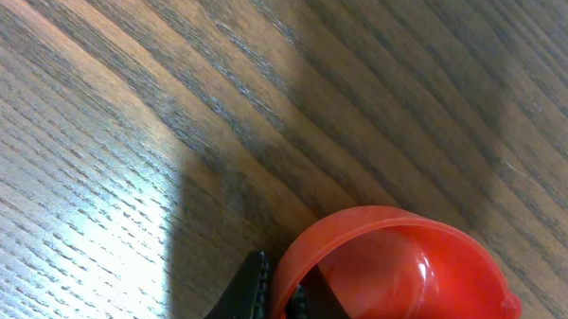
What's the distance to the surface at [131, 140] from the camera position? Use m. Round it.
0.09 m

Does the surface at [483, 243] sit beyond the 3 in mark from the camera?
Yes

